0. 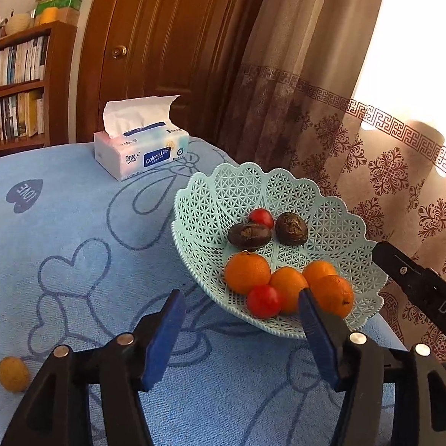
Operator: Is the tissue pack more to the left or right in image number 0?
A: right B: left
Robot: B: left
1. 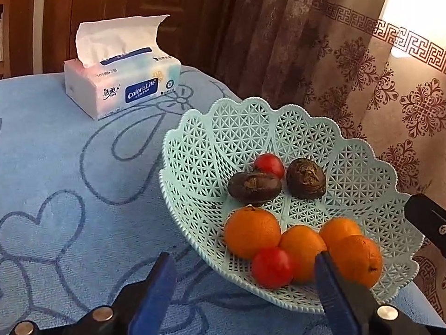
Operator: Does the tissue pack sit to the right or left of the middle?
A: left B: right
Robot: A: left
